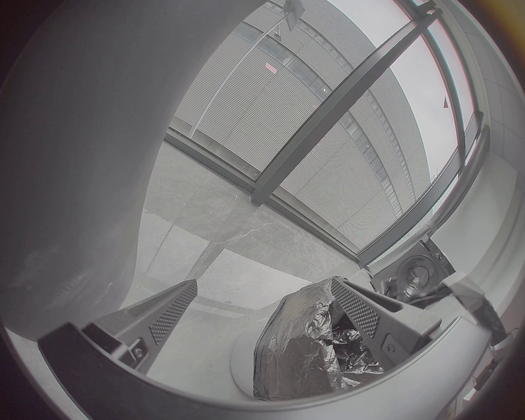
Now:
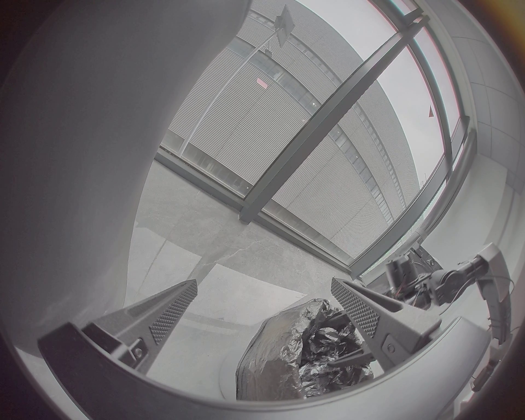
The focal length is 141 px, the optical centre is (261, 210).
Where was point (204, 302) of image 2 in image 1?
[215, 280]
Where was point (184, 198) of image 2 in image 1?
[195, 180]
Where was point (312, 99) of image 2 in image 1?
[323, 85]
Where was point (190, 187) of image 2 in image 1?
[201, 170]
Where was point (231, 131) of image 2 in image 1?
[242, 115]
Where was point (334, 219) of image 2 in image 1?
[343, 208]
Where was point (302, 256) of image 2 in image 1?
[311, 243]
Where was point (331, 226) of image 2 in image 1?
[340, 214]
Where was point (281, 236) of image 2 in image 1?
[290, 223]
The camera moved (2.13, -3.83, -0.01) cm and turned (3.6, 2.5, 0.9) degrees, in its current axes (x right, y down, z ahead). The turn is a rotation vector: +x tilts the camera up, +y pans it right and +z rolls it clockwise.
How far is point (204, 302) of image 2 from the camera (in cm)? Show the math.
Same point in image 1: (215, 280)
Lens distortion: too large to triangulate
Estimated depth ≈ 32.3 cm
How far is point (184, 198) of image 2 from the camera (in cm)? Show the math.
Same point in image 1: (195, 180)
Lens distortion: too large to triangulate
Estimated depth ≈ 59.5 cm
